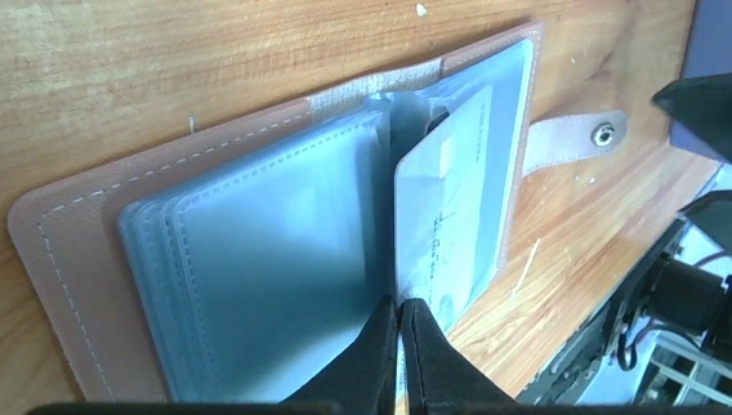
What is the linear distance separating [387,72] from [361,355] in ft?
0.233

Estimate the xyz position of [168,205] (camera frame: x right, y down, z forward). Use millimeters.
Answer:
(-33, 0, 96)

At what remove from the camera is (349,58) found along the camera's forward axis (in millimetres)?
127

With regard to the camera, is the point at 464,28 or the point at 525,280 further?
the point at 525,280

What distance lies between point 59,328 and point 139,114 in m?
0.039

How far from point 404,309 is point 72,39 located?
0.271 feet

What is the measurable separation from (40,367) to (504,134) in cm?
14.2

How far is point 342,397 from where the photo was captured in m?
0.078

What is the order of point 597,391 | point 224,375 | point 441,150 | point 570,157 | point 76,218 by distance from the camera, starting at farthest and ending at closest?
point 597,391
point 570,157
point 441,150
point 224,375
point 76,218

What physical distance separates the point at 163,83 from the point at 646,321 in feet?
1.796

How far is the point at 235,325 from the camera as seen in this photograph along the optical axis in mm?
114

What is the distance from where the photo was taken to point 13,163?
0.084 m

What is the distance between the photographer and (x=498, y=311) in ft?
0.848

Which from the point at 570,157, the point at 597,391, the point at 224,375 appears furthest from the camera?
the point at 597,391

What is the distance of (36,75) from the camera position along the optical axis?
8.2 cm

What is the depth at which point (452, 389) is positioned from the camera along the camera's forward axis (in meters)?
0.081

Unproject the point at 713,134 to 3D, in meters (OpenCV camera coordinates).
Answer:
(0.147, -0.031, 0.225)

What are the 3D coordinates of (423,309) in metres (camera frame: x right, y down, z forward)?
(0.013, 0.023, 0.125)

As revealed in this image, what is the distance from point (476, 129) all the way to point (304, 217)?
67mm

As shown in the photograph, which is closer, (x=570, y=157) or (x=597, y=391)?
(x=570, y=157)

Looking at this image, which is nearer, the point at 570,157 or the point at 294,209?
the point at 294,209

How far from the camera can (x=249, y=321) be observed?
117mm

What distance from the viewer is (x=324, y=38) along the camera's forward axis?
119 millimetres
